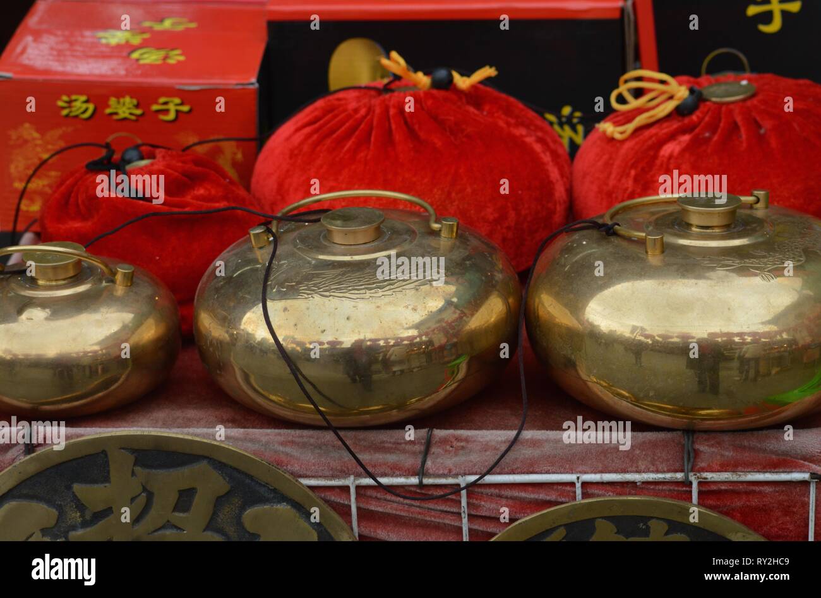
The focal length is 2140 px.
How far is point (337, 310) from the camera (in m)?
1.41
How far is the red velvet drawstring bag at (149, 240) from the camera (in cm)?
156.3
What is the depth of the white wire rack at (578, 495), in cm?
140.8
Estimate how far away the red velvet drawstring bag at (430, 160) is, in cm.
161.6
